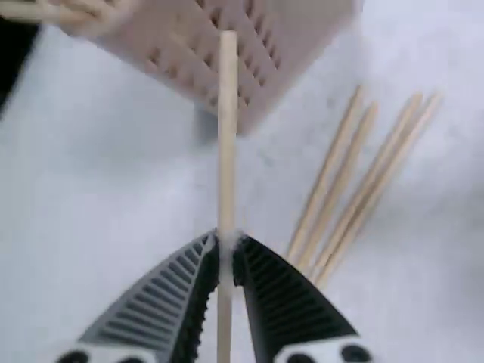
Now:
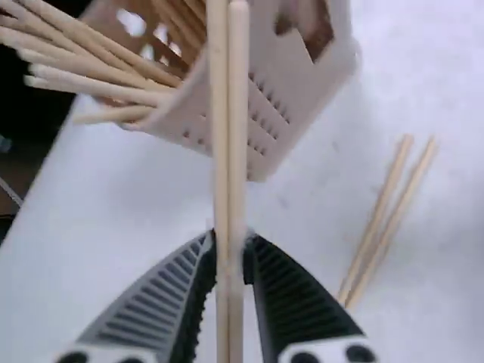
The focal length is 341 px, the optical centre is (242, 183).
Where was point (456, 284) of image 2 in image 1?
[444, 250]
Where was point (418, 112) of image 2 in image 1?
[420, 64]
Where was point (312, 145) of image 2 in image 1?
[303, 97]
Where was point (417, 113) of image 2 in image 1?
[419, 65]
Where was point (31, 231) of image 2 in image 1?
out of view
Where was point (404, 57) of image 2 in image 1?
[410, 2]
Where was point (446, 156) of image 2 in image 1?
[446, 114]
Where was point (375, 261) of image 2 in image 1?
[361, 223]
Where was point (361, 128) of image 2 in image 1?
[358, 80]
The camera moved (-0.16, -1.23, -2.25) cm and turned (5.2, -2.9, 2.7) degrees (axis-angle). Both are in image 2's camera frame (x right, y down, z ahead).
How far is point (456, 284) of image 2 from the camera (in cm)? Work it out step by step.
Match in image 1: (444, 250)
Lens distortion: small
Without the rotation = (444, 250) rotated by (-5.2, 2.9, -2.7) degrees = (477, 275)
Parallax in x = 477 - 456 = 21 px
Pixels from centre = 477 - 242 = 235 px
Depth = (focal length * move right - pixels from centre * move ahead) / parallax = (341 * (-0.16) - 235 * (-2.25)) / 21 = (-54.56 - (-528.75)) / 21 = 474.19 / 21 = 22.6 cm
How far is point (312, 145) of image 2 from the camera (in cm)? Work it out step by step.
Match in image 1: (303, 97)
Lens distortion: small
Without the rotation = (303, 97) rotated by (-5.2, 2.9, -2.7) degrees = (316, 125)
Parallax in y = 125 - 145 = -20 px
Pixels from centre = 125 - 183 = -58 px
Depth = (focal length * move down - pixels from centre * move ahead) / parallax = (341 * (-1.23) - (-58) * (-2.25)) / (-20) = (-419.43 - 130.5) / (-20) = -549.93 / (-20) = 27.5 cm
